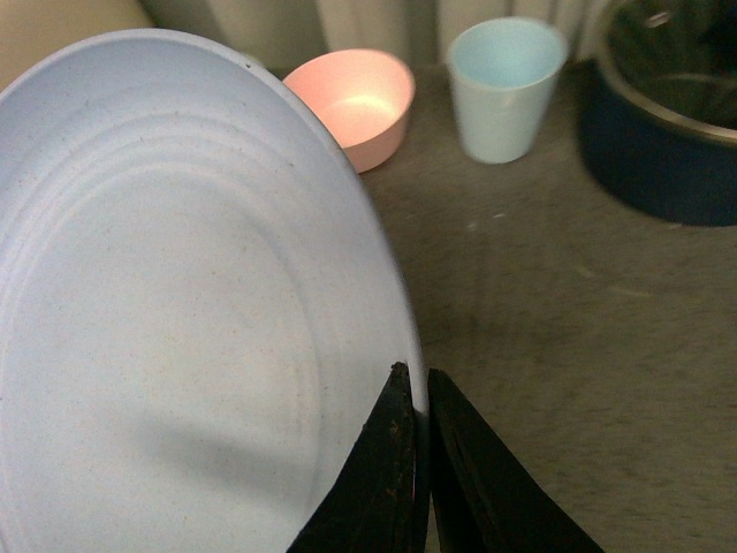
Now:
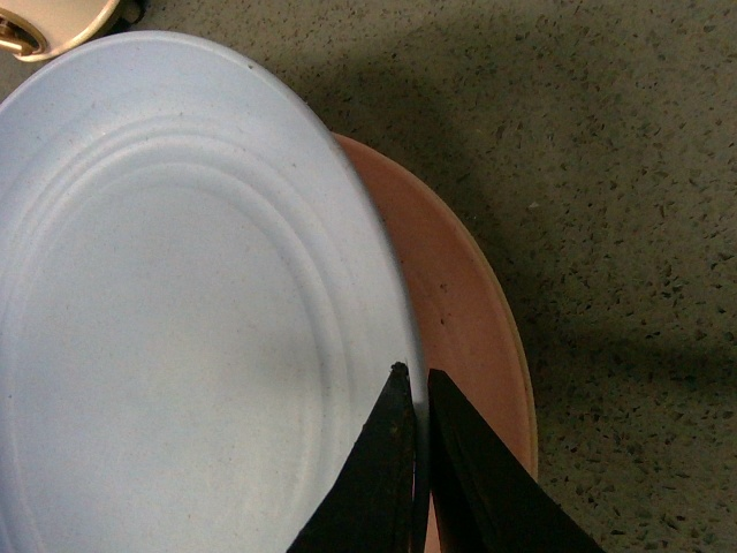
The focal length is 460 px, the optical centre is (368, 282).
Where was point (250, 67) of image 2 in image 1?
moved
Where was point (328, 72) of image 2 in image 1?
hidden
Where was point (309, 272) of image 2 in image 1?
moved
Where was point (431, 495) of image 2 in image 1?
on the gripper
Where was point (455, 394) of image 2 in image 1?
on the gripper
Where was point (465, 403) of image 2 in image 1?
on the gripper
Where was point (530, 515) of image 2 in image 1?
on the gripper
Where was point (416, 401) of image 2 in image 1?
on the gripper
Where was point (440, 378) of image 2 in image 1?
on the gripper
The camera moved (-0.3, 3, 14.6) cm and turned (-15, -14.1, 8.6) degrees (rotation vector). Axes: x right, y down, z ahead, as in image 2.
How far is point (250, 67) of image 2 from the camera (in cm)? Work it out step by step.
In image 1: it moved, so can't triangulate
Depth: about 12.1 cm
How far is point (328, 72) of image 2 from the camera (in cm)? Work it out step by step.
In image 1: hidden, so can't triangulate
Depth: about 20.5 cm
